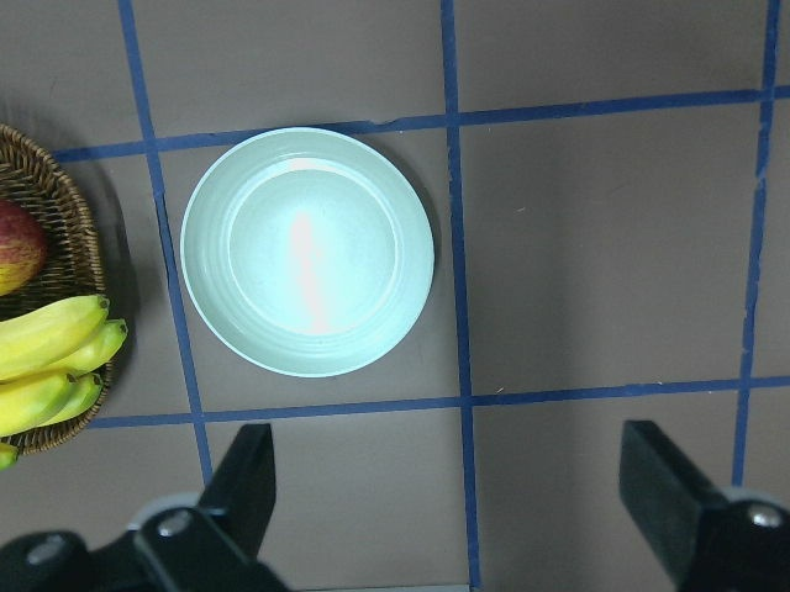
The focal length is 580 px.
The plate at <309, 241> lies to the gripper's left.
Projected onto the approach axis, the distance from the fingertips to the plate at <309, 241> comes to 31 centimeters.
